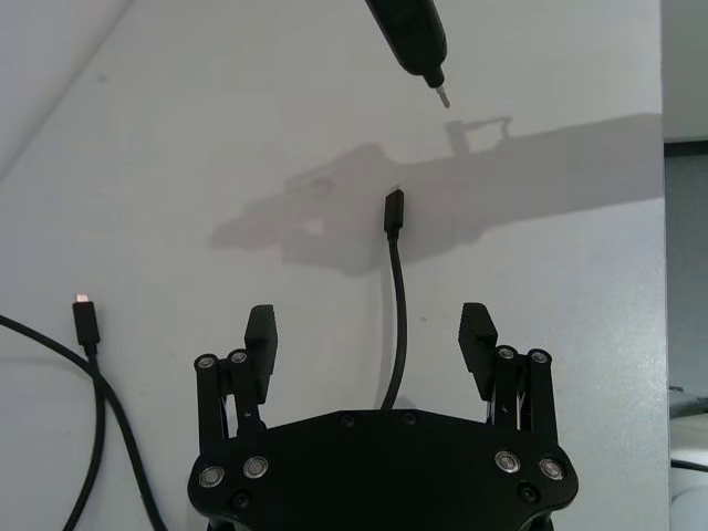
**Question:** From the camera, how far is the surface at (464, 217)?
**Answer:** ~27.9 centimeters

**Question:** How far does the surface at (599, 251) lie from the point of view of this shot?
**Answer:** ~25.8 centimeters

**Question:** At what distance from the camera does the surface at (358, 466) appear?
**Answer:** ~10.1 centimeters

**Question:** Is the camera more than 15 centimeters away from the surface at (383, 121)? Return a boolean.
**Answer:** true

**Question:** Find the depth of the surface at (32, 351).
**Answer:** ~24.8 centimeters

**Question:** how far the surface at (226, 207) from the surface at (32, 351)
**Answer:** ~14.2 centimeters

